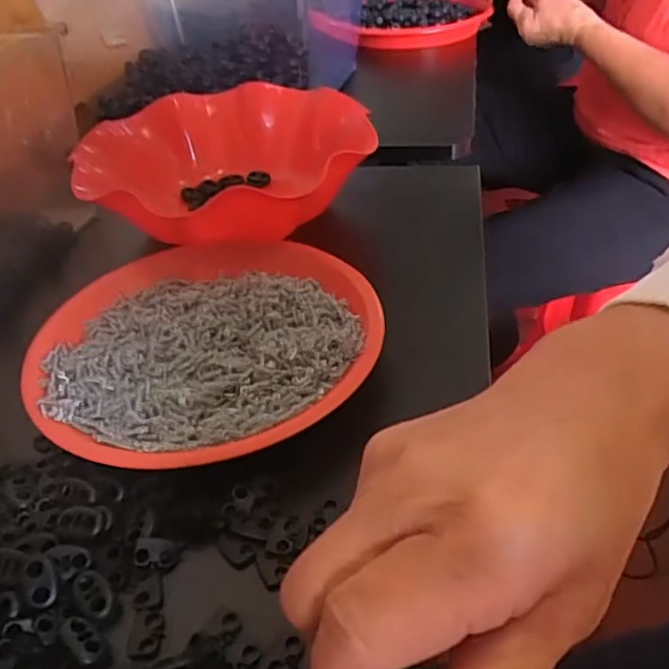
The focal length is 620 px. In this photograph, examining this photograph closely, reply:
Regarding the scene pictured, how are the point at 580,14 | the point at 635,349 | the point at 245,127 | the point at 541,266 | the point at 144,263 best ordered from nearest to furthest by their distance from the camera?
the point at 635,349
the point at 144,263
the point at 245,127
the point at 580,14
the point at 541,266

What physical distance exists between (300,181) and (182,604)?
37.5 cm

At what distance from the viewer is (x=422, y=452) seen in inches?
6.54

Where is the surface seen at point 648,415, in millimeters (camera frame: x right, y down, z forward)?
(95, 24, 189)

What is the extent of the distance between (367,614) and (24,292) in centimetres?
39.3

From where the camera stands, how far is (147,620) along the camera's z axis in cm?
24.6

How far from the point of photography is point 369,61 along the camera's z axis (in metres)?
0.881

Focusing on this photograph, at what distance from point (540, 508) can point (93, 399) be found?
0.796 feet

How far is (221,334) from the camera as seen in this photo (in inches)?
14.36

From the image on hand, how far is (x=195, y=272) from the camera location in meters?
0.417

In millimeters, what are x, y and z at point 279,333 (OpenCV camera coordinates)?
(-31, -1, 350)

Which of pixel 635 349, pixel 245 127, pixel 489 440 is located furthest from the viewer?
pixel 245 127

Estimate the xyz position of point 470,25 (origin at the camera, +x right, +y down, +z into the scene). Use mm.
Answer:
(190, -432, 870)

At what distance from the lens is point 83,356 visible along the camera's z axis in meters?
0.348

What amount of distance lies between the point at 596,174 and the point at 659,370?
0.755 meters

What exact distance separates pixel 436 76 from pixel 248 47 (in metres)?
0.338

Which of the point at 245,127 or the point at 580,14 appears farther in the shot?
the point at 580,14

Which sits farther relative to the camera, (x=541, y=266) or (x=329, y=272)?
(x=541, y=266)

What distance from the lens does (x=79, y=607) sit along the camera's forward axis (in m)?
0.246

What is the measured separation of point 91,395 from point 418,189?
0.338 metres

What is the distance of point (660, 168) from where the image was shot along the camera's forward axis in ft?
2.707

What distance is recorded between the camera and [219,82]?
70.5 centimetres
